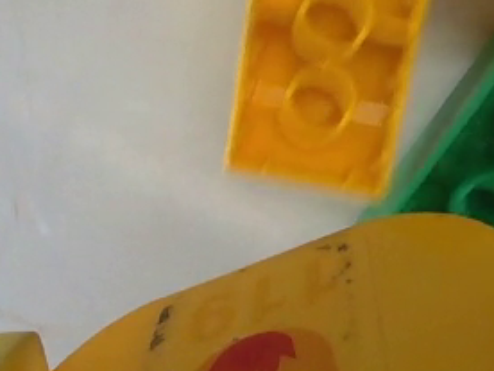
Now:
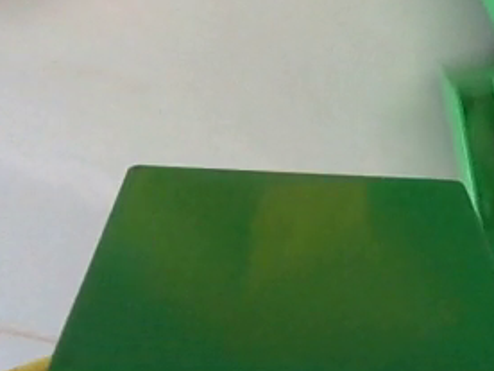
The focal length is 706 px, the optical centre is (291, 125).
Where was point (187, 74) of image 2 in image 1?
hidden
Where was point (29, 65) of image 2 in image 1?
hidden
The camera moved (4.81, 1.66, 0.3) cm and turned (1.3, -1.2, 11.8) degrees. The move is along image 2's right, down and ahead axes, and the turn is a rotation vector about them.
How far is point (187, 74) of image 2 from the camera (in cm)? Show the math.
Same point in image 1: hidden, so can't triangulate
Estimated depth ~ 15.1 cm
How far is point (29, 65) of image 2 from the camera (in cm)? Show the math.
Same point in image 1: hidden, so can't triangulate
Estimated depth ~ 15.3 cm
